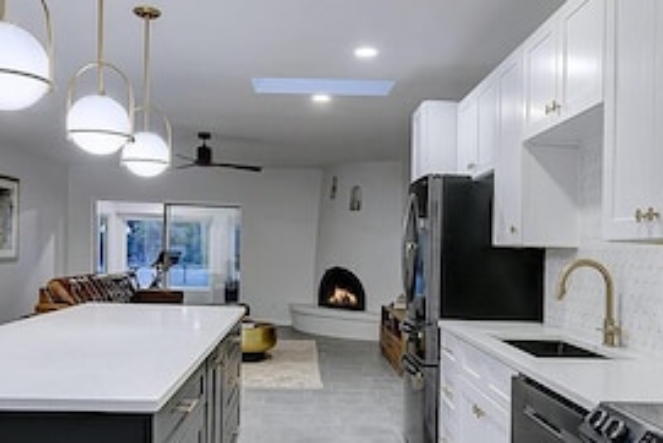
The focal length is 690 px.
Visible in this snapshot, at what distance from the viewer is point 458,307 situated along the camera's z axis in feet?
12.8

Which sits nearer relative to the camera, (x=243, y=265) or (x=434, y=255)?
(x=434, y=255)

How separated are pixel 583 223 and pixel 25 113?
234 inches

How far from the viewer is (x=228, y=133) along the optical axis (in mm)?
8420

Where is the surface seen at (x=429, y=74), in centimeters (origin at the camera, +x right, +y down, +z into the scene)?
(74, -108, 534)

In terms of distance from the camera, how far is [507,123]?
11.8 feet

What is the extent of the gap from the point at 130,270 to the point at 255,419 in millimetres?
7464

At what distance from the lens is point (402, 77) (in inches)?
214

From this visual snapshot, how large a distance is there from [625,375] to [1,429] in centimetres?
185

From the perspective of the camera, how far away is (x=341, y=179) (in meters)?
10.8

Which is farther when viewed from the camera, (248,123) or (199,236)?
(199,236)

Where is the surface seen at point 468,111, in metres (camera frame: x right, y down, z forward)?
(0.86, -0.67, 4.40)

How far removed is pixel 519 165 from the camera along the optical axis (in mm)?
3393

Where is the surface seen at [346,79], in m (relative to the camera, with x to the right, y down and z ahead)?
(0.12, -1.12, 5.73)

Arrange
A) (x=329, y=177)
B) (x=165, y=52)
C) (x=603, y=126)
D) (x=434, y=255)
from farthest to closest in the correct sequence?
(x=329, y=177)
(x=165, y=52)
(x=434, y=255)
(x=603, y=126)

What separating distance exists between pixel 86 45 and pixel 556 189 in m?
3.30

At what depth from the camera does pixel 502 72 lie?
373 cm

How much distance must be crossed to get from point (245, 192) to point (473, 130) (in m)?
7.54

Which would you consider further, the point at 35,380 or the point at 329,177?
the point at 329,177

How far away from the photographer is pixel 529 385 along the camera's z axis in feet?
7.33

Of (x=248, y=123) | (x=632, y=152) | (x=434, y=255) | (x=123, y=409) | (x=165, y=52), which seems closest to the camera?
(x=123, y=409)

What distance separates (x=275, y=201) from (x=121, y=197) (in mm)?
2471

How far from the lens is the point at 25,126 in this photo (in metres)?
7.90
